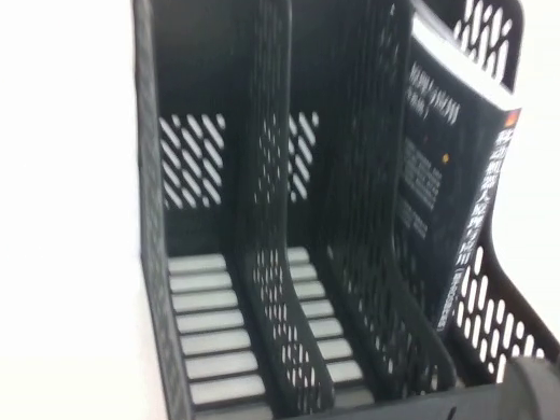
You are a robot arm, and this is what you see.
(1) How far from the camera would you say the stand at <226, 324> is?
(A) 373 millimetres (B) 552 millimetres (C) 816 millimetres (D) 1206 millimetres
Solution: B
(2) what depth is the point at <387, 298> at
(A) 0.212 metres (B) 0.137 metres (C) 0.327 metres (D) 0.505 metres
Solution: D
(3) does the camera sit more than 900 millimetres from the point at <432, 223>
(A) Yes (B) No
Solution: B
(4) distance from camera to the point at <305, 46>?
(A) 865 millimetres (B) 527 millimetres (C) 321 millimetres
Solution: B
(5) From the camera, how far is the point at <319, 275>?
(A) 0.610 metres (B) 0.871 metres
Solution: A
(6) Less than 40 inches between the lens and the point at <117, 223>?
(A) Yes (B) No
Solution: A
